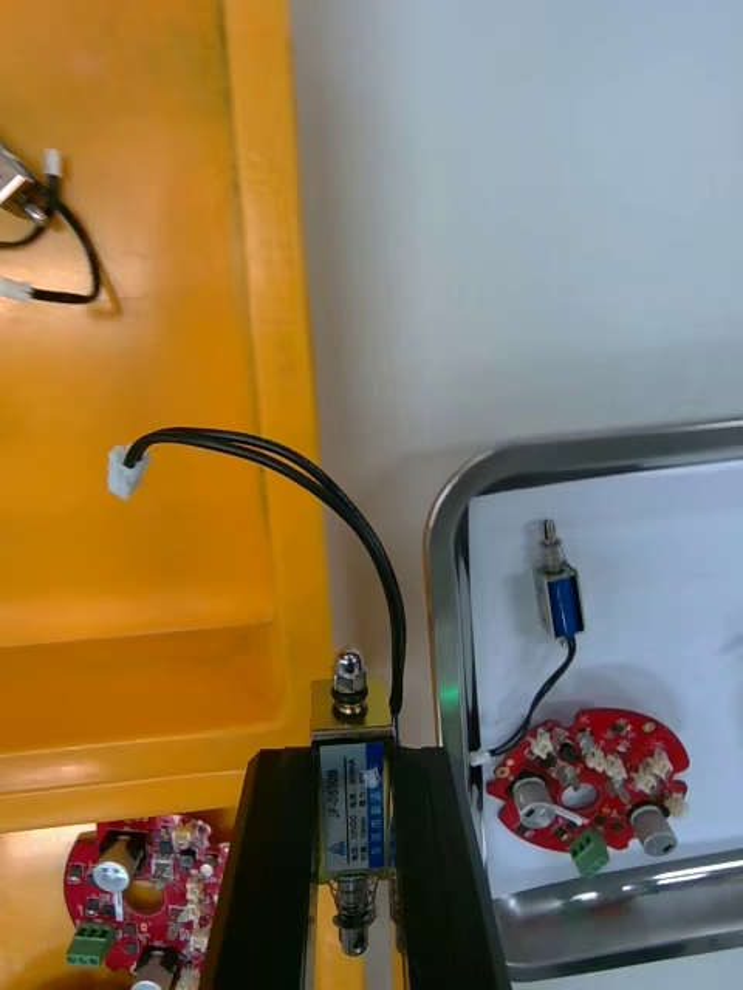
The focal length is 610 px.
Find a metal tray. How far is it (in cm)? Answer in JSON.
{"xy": [703, 902], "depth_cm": 29.7}
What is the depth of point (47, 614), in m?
0.248
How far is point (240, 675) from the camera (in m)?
0.226
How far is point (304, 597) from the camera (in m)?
0.188
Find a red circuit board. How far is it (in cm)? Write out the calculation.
Location: (638, 744)
Edges: (486, 785), (673, 775)
Size in the image = sqrt((673 - 486)**2 + (785 - 775)**2) = 187 px
Actual size ~ 8.7 cm
Distance = focal length * actual size / size in the image = 610 * 8.7 / 187 = 28.4 cm
